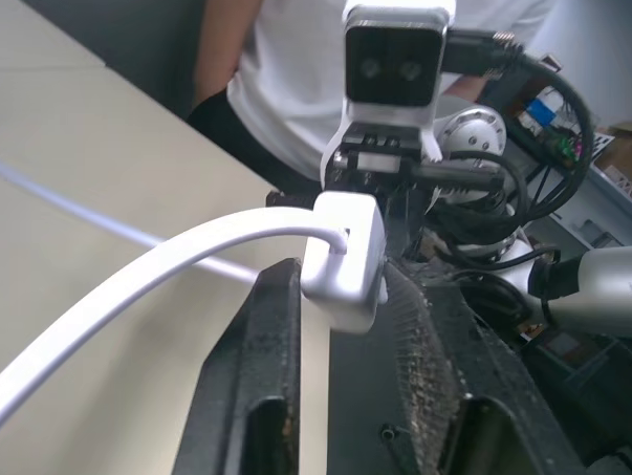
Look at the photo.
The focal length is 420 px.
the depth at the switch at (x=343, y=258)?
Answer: Around 0.097 m.
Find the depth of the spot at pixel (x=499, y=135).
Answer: Around 0.334 m.
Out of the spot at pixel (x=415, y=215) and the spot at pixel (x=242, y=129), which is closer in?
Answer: The spot at pixel (x=415, y=215).
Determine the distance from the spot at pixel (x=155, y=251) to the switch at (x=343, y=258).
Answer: Around 0.044 m.
